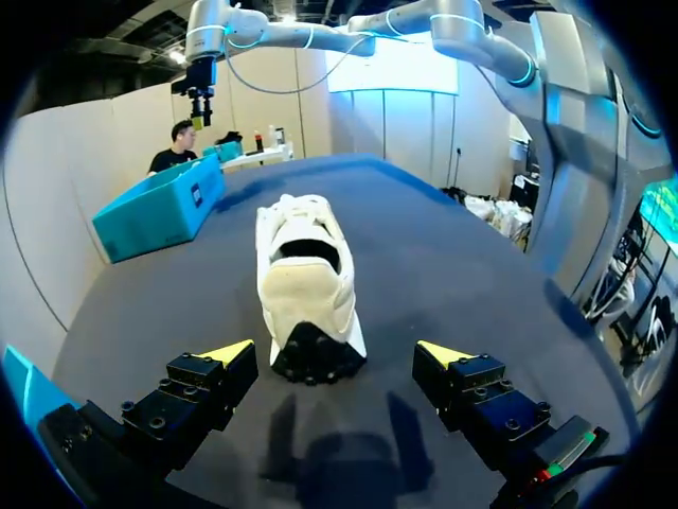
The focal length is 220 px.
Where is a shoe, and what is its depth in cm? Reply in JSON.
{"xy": [307, 270], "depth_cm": 13.5}
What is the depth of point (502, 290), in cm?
25.8
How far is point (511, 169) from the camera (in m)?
2.08
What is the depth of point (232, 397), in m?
0.08
